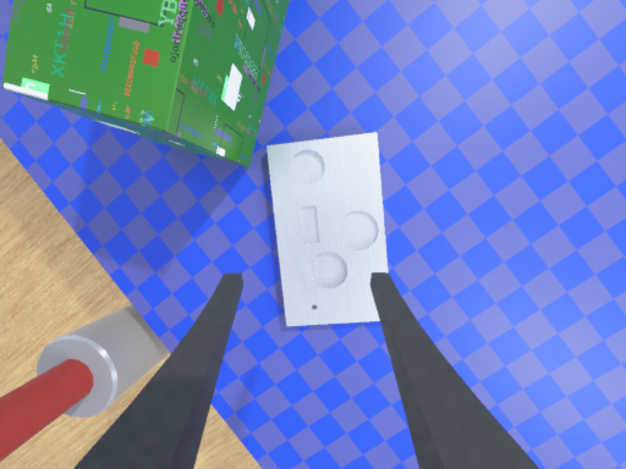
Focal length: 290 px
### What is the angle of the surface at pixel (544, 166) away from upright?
90 deg

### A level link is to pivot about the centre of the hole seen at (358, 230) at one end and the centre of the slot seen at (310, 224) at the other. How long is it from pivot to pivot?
4 cm

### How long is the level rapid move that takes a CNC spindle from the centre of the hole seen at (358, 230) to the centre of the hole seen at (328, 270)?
5 cm

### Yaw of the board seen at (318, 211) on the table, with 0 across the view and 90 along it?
84 deg

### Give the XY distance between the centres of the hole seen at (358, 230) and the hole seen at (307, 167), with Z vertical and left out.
7 cm

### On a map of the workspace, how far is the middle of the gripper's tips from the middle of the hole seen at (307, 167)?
7 cm

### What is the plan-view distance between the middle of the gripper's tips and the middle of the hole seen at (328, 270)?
3 cm

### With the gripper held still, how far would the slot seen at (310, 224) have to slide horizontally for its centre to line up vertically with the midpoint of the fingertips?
2 cm

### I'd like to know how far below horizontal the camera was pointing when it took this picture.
82 deg

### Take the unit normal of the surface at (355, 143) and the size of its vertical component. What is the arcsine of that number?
90 deg

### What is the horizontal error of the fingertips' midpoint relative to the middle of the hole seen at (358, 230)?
3 cm

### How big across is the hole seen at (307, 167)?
3 cm

